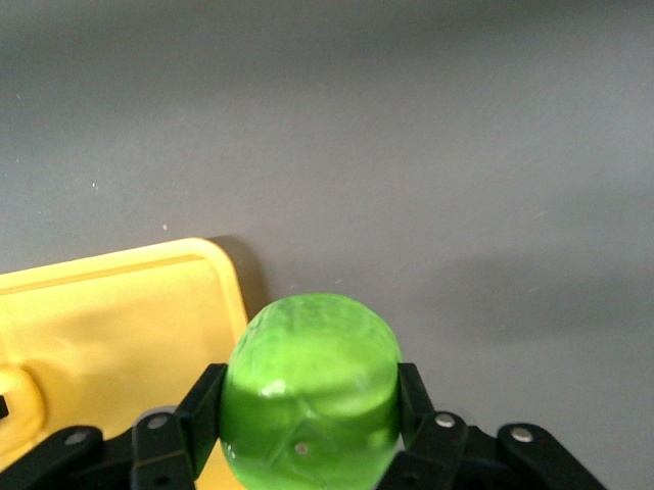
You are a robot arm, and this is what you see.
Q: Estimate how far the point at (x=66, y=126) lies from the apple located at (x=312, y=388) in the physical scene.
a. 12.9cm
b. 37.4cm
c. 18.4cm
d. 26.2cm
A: b.
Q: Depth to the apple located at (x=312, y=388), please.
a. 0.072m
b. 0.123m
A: b.
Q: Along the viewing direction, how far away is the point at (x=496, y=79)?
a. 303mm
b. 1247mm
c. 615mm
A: a.
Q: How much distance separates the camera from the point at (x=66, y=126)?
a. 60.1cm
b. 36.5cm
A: b.
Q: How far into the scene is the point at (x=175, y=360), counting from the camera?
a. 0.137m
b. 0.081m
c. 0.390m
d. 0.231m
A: c.
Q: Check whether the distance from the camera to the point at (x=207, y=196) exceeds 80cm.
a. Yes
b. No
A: b.
